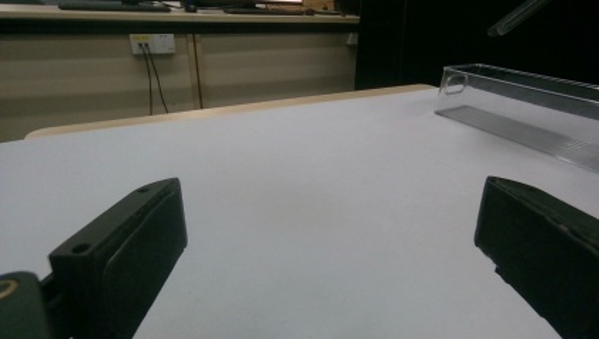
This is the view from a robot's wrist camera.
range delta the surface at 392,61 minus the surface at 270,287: 1332 mm
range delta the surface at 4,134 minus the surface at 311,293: 982 mm
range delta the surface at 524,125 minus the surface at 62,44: -746 mm
